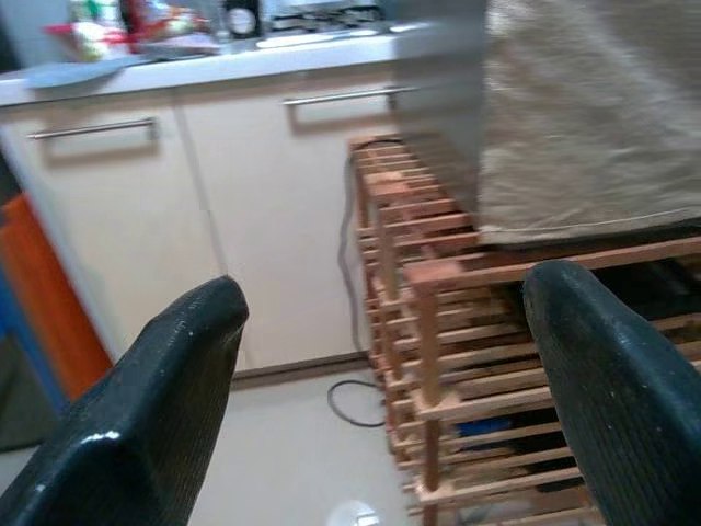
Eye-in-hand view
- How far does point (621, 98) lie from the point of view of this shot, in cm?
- ~35.0 centimetres
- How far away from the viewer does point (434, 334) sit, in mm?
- ~452 millimetres
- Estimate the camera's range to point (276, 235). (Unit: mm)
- ~901 millimetres
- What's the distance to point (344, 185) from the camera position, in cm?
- ~86.5 centimetres
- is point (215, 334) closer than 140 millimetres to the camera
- yes
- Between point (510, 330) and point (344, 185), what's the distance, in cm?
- ~42.2 centimetres
